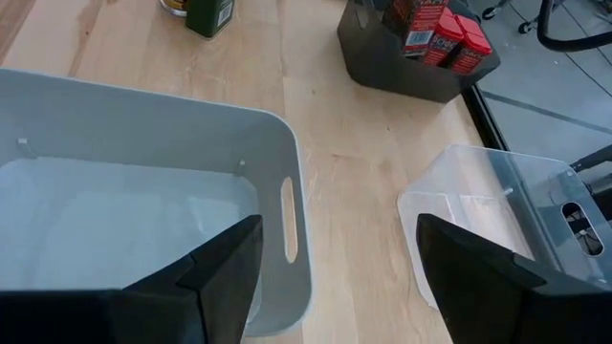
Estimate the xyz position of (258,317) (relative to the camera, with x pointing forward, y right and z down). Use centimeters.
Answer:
(21.0, -3.4, 9.8)

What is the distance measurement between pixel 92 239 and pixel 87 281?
27mm

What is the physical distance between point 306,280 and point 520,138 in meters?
2.544

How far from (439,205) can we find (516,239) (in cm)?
17.0

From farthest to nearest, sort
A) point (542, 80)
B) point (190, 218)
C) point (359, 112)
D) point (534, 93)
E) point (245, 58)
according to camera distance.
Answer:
1. point (542, 80)
2. point (534, 93)
3. point (359, 112)
4. point (245, 58)
5. point (190, 218)

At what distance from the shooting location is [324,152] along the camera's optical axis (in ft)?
1.056

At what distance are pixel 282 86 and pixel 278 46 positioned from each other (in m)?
0.066

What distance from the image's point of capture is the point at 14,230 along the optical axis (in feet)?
0.629

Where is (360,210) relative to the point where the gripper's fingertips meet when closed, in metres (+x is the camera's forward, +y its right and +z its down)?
(0.193, 0.040, 0.018)

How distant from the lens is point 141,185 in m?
0.234

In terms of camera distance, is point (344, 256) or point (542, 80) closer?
point (344, 256)

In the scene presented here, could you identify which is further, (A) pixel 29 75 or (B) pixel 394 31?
(B) pixel 394 31

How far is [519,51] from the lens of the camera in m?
3.006

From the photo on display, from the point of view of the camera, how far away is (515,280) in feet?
0.200

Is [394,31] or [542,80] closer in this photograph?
[394,31]

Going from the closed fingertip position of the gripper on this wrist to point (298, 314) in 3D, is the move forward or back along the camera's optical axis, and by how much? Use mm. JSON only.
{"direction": "forward", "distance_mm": 48}

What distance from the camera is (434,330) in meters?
0.270

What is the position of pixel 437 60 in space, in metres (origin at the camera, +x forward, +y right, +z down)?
(0.411, 0.173, -0.152)

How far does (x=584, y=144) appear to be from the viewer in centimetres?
253.6

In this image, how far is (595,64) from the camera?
3.646 m

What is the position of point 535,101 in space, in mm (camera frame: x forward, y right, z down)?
(2591, 1928, -611)

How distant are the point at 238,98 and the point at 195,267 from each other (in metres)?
0.268

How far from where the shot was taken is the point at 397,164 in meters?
0.354

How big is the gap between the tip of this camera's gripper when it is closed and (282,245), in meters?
0.105

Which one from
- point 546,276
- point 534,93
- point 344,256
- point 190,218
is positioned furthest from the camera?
point 534,93

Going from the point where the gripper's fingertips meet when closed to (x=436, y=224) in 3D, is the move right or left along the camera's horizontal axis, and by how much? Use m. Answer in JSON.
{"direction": "right", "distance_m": 0.029}

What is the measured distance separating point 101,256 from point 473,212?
370mm
